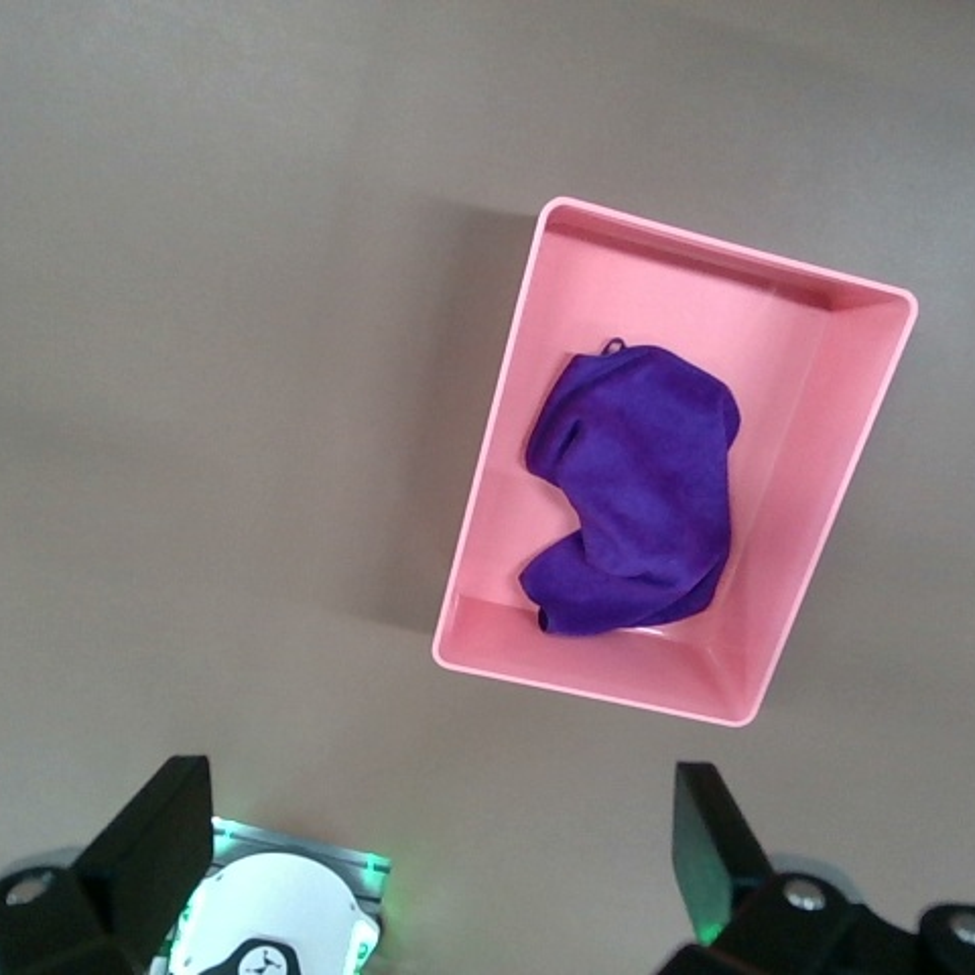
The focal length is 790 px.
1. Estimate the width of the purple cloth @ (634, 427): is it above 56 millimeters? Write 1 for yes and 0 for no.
1
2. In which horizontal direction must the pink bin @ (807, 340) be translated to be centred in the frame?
left
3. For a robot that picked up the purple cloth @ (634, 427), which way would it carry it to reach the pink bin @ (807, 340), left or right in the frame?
right
